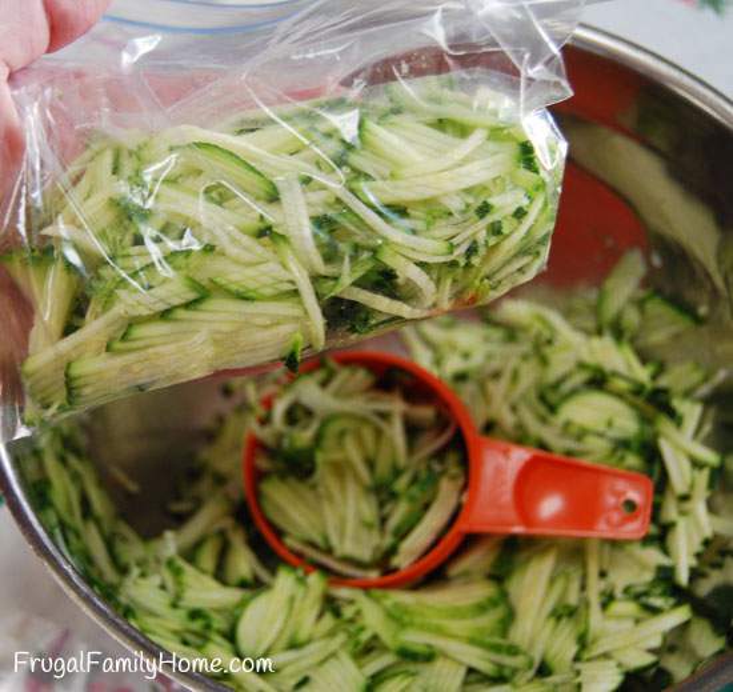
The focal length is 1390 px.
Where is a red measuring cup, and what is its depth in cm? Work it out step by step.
Location: (492, 487)
Edge pixels: (244, 459), (648, 503)
Size in the image = sqrt((648 - 244)**2 + (503 - 459)**2) = 406 px
Real size ~ 15.0 cm
Distance from the camera = focal length * real size / size in the image = 1390 * 15.0 / 406 = 51.4 cm
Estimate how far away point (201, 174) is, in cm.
40.7
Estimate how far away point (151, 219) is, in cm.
40.5
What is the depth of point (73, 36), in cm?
44.3
